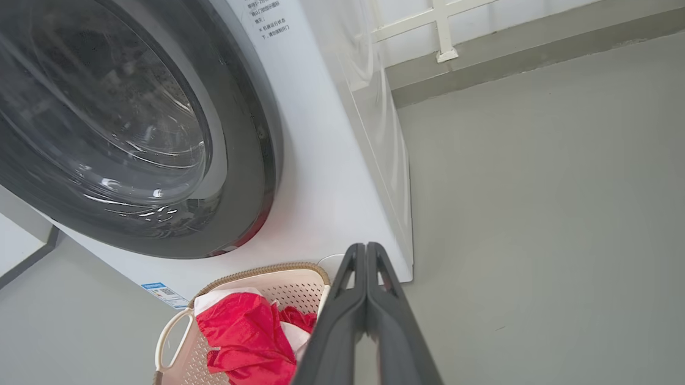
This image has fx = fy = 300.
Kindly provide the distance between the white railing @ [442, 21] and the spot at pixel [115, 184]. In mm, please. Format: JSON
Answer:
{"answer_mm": 1012}
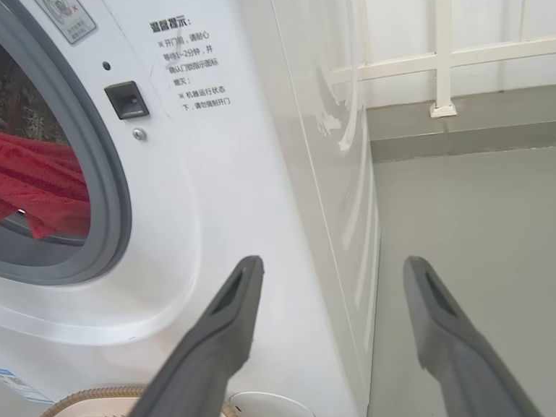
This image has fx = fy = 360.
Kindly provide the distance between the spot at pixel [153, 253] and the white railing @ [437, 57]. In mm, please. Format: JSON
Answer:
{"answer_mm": 872}
